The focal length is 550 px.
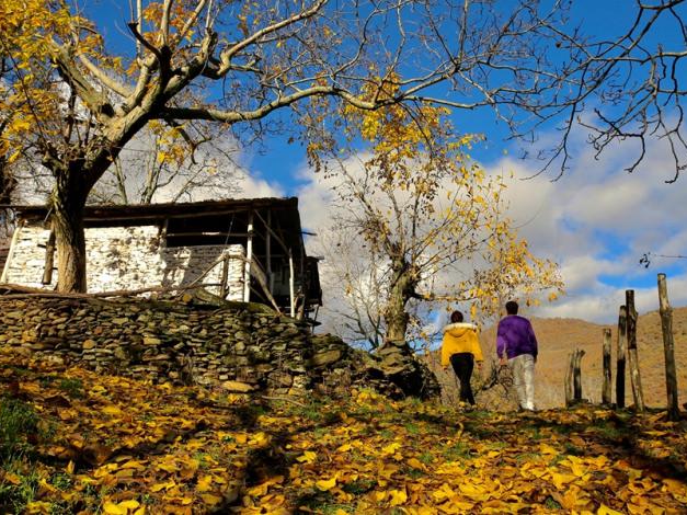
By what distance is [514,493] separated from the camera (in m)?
4.59

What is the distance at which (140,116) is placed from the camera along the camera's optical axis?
36.6 feet

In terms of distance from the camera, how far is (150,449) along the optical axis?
17.7 feet

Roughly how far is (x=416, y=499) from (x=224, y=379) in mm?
6235

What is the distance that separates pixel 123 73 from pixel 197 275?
6.08 m

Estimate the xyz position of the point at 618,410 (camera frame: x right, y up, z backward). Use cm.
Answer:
(391, -218, -798)

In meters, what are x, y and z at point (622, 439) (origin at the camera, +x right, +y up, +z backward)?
(2.99, -1.95, -6.00)

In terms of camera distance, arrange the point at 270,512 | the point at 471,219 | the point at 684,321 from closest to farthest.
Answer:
the point at 270,512 < the point at 471,219 < the point at 684,321

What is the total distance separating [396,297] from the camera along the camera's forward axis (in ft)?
56.2

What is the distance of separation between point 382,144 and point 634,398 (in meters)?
12.1

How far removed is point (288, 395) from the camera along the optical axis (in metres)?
9.79

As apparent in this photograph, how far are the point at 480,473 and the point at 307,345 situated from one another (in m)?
5.85

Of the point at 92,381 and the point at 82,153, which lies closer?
the point at 92,381

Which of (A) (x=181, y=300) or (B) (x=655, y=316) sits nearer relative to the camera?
(A) (x=181, y=300)

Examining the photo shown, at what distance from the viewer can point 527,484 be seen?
15.7 feet

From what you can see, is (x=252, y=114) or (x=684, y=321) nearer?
(x=252, y=114)

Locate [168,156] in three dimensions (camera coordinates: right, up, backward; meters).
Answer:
(-4.37, 2.52, -13.68)

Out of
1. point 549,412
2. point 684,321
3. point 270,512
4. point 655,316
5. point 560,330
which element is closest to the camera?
point 270,512

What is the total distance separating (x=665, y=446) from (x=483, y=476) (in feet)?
6.53

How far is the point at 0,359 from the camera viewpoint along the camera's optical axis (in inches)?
343

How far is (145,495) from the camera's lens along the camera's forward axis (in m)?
4.25

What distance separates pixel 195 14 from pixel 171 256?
300 inches

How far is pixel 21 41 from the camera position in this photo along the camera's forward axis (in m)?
10.4
